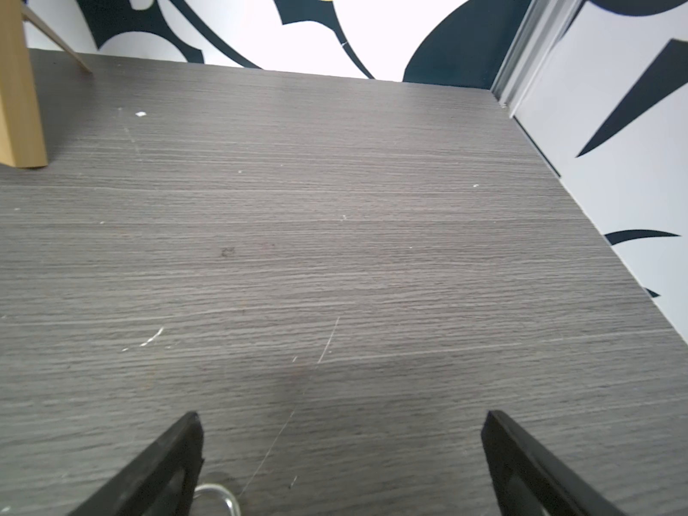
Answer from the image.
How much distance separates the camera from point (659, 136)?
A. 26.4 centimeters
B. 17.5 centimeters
A.

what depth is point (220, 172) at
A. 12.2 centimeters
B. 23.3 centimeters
B.

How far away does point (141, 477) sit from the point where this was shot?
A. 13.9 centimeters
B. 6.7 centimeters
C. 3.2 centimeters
B.

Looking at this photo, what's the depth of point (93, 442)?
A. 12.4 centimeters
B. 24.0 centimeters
A.

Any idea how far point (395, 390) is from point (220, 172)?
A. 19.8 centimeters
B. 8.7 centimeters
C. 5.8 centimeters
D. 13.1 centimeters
A.

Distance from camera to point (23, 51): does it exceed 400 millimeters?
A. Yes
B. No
B.

